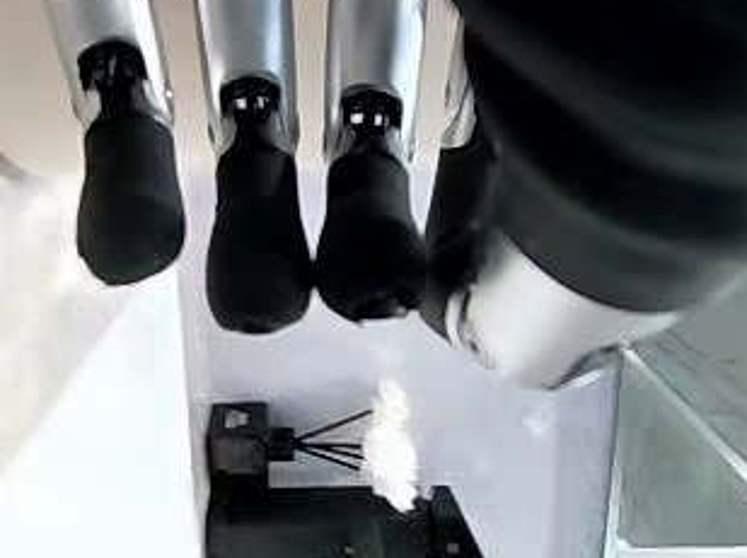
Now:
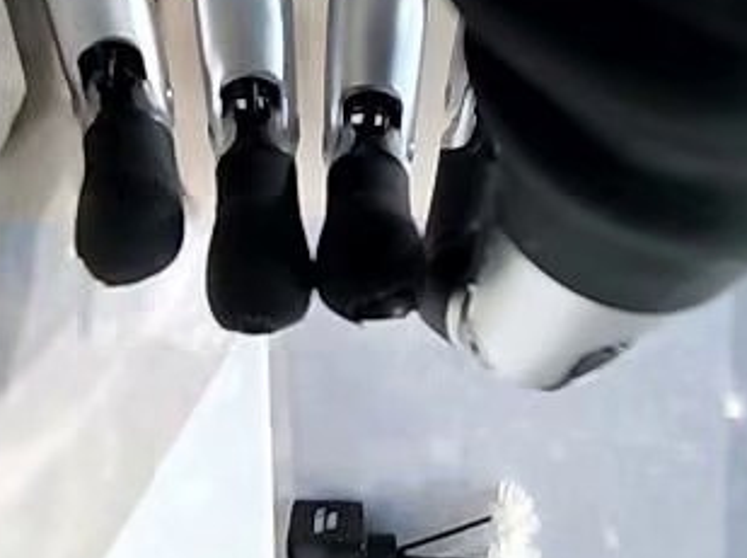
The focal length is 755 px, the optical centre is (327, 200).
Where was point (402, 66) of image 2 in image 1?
moved
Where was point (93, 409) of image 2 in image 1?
[41, 330]
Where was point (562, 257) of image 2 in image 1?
on the gripper
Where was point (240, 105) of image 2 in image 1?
moved
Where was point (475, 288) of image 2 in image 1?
on the gripper
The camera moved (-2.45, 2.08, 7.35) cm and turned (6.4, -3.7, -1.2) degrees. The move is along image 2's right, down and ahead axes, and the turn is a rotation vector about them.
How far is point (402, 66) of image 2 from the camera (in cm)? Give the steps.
In image 1: it moved, so can't triangulate
Estimated depth ≈ 13.3 cm
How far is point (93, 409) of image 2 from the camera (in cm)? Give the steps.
In image 1: (41, 330)
Lens distortion: small
Without the rotation = (41, 330) rotated by (-6.4, 3.7, 1.2) degrees = (86, 409)
Shift in x = 86 - 93 = -7 px, too small to triangulate
Estimated depth ≈ 15.6 cm
